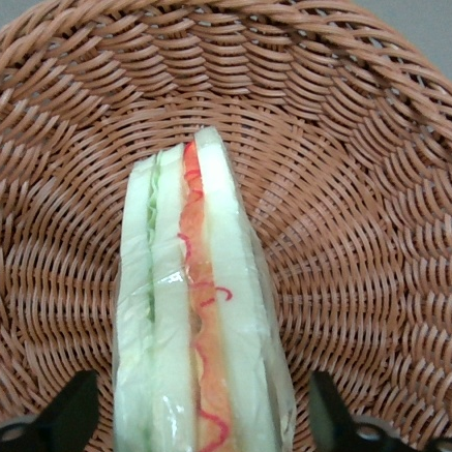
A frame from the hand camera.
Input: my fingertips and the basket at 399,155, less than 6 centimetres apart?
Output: Nope
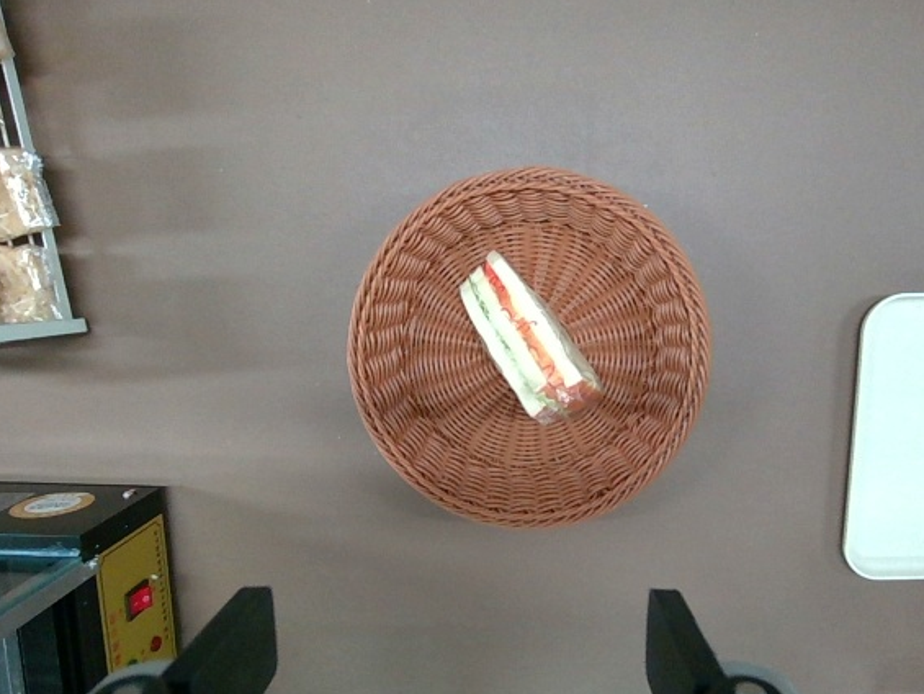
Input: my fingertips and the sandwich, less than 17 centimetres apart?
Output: Nope
